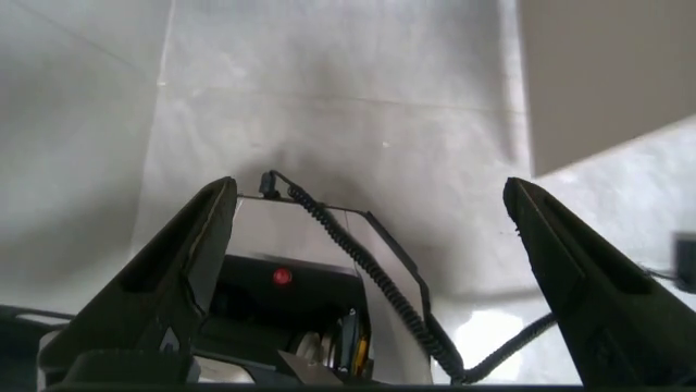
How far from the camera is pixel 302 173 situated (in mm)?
824

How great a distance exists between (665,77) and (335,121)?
0.62m

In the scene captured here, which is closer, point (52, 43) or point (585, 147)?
point (585, 147)

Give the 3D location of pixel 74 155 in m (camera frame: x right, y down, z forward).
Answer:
(-0.550, -0.081, 0.711)

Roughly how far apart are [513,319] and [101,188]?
924mm

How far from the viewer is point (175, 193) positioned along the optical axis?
890 mm

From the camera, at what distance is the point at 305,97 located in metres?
0.85

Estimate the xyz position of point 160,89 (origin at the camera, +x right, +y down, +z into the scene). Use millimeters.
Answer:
(-473, -269, 897)

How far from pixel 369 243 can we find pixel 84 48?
68.0 cm

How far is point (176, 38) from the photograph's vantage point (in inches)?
35.76

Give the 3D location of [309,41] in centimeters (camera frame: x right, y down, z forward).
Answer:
(-8.8, -37.1, 85.4)

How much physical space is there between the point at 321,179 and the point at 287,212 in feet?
0.88

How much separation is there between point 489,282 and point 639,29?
20.82 inches

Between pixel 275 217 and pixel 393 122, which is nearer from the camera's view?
pixel 275 217

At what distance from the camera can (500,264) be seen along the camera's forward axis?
2.365ft

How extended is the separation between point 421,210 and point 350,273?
28.7cm

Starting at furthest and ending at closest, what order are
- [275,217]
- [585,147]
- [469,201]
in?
[469,201] > [275,217] > [585,147]

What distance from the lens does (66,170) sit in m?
0.70

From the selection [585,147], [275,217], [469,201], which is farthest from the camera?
[469,201]

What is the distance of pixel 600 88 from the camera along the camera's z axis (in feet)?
1.22

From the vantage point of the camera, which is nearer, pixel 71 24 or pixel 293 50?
pixel 71 24

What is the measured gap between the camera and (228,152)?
869mm

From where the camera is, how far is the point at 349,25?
2.742 ft
